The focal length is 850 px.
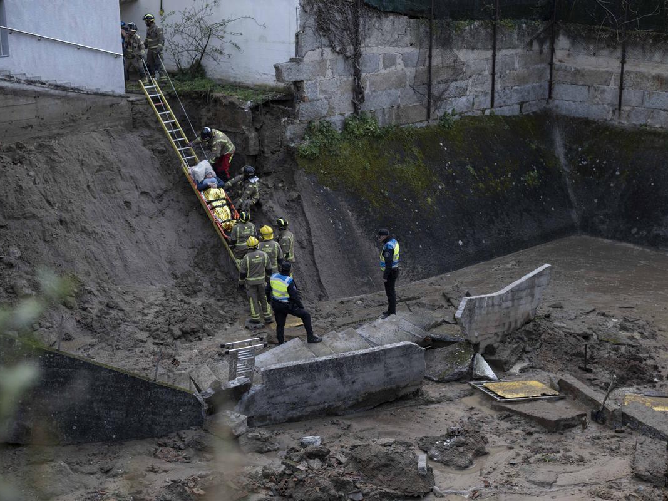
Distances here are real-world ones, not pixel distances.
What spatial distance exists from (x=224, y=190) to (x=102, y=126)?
8.74 feet

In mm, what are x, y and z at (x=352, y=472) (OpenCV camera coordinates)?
(213, 2519, 9631)

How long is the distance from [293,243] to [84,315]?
401 cm

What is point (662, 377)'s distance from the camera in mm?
12497

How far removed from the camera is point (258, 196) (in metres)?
15.6

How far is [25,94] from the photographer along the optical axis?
15035 mm

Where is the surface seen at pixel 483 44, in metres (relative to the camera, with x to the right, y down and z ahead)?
(3.49, -4.81, 19.73)

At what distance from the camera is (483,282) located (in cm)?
1631

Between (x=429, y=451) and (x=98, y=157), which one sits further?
(x=98, y=157)

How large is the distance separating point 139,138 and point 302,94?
3.26 metres

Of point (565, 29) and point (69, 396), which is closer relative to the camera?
point (69, 396)

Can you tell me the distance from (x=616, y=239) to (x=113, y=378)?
13024 millimetres

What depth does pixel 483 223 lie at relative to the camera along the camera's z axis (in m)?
18.2

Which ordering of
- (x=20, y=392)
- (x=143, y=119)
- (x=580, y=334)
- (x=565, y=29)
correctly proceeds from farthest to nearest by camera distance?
(x=565, y=29)
(x=143, y=119)
(x=580, y=334)
(x=20, y=392)

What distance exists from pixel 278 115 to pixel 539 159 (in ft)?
23.4

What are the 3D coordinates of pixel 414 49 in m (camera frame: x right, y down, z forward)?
(1.76, -4.37, 18.44)

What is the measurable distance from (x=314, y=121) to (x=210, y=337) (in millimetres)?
5419

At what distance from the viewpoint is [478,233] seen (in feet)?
59.0

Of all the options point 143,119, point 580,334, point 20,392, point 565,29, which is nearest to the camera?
point 20,392

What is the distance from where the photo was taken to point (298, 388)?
11.0 metres

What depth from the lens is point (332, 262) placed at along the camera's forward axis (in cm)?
1574

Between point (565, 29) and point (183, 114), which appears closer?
point (183, 114)

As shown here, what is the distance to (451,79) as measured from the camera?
1925 cm
